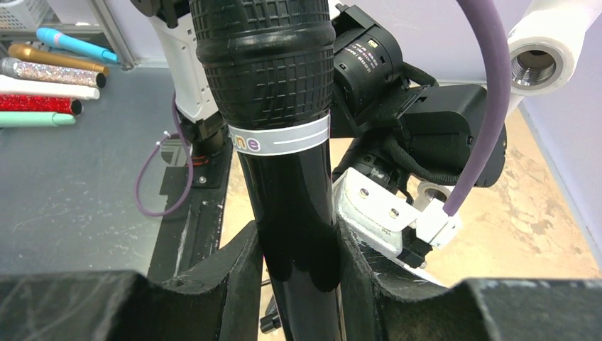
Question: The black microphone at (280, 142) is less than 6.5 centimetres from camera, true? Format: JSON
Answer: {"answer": false}

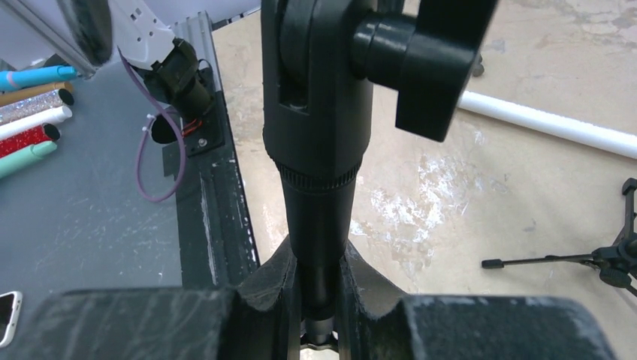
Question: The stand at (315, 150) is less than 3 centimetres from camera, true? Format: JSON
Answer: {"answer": false}

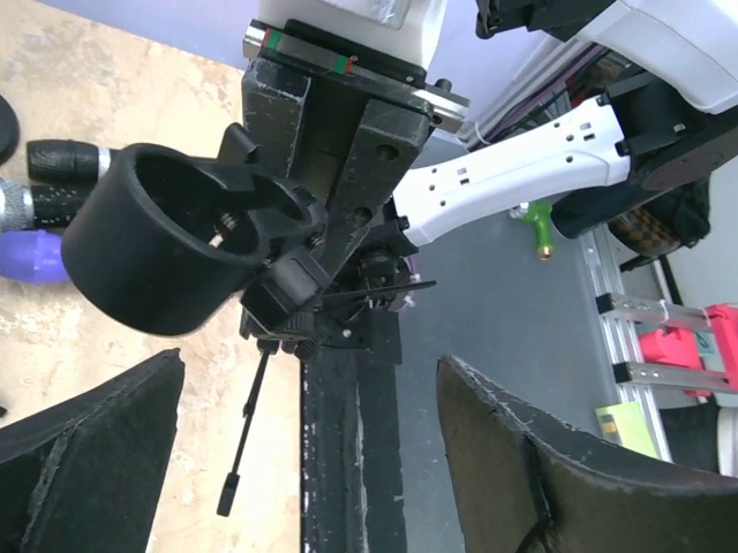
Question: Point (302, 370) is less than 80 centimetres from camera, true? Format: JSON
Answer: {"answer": true}

